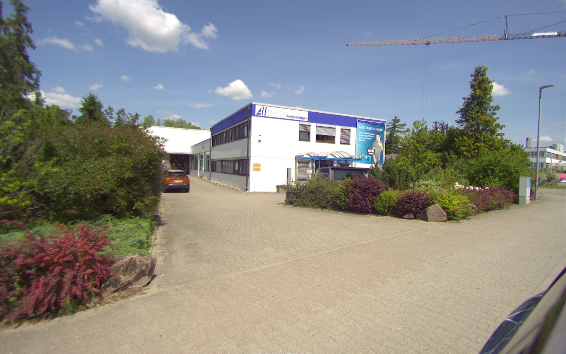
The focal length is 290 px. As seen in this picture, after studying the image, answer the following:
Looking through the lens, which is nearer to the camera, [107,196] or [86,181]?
[86,181]

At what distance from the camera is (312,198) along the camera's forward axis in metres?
12.9

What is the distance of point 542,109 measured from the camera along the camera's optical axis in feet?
55.4

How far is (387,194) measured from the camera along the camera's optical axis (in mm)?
10408

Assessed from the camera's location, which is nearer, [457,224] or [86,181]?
[86,181]

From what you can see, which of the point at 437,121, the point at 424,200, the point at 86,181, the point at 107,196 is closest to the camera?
the point at 86,181

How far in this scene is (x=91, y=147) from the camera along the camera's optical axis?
21.5 feet

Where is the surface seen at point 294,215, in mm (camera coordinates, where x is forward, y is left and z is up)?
(10022, -520, -1384)

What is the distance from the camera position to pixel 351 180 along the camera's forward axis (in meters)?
11.4

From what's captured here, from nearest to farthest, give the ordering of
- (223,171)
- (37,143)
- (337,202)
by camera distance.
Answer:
(37,143) < (337,202) < (223,171)

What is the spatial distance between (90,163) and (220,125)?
25.7 meters

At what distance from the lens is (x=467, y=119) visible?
21.2m

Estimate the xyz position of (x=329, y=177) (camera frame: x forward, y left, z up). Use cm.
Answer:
(1470, -254, -19)

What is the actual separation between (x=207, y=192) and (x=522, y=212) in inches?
673

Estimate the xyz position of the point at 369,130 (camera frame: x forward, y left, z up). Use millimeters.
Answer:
(25968, -8000, 3647)

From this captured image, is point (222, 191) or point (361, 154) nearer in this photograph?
point (222, 191)

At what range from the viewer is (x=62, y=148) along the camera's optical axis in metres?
5.91

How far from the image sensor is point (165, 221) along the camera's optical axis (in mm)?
8301

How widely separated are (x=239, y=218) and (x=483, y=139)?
63.4 feet

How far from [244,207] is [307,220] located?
13.8ft

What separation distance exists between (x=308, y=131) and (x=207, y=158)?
1831 cm

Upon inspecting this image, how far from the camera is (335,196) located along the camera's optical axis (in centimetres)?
1181

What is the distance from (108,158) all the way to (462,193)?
33.5 ft
